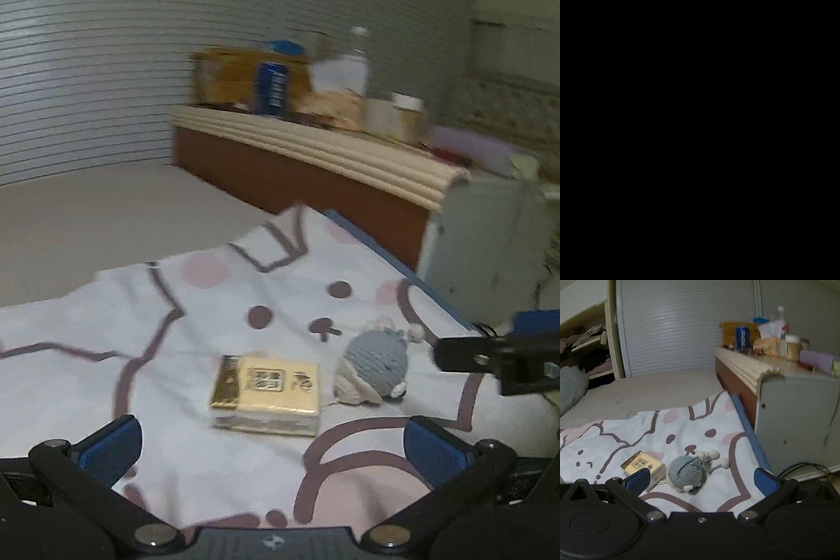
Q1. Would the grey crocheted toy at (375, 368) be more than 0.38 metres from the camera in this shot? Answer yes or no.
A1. no

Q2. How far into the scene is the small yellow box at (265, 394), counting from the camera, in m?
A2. approx. 0.253 metres

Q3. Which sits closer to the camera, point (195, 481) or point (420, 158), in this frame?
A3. point (195, 481)

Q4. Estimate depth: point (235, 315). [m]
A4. approx. 0.356 metres

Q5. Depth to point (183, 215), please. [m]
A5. approx. 0.603 metres

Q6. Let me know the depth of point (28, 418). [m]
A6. approx. 0.238 metres

